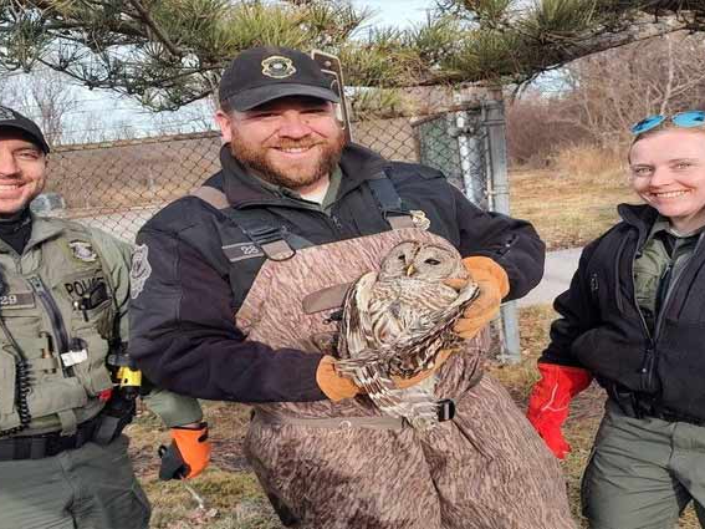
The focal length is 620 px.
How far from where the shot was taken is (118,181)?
23.3ft

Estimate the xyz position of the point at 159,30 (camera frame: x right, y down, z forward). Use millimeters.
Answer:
(-866, -1051, 2724)

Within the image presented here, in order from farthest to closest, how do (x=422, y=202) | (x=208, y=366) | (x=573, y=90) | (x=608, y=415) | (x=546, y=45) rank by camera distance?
(x=573, y=90)
(x=546, y=45)
(x=608, y=415)
(x=422, y=202)
(x=208, y=366)

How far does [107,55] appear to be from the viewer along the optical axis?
3.14 metres

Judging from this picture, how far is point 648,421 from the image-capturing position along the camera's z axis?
2.42m

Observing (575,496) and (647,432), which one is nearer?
(647,432)

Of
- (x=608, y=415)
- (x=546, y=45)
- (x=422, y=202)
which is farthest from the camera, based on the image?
(x=546, y=45)

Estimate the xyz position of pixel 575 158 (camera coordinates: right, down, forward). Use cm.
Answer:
(749, -357, 2141)

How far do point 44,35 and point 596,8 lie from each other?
2.66 m

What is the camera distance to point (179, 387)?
1.77 meters

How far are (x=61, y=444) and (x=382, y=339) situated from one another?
1.45 metres

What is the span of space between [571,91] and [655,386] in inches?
991

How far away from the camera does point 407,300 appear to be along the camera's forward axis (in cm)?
158

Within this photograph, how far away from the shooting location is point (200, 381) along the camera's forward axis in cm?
174

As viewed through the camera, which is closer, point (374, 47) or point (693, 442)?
point (693, 442)

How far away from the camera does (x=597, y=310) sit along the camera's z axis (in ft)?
8.69

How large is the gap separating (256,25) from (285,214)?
1.41 m

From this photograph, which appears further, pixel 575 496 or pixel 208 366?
pixel 575 496

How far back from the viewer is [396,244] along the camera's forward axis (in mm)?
1876

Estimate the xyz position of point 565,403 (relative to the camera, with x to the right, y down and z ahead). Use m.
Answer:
(0.92, 0.61, 2.75)

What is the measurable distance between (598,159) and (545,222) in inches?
363

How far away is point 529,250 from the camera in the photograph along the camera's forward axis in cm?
218

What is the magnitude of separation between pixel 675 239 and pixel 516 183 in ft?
64.2
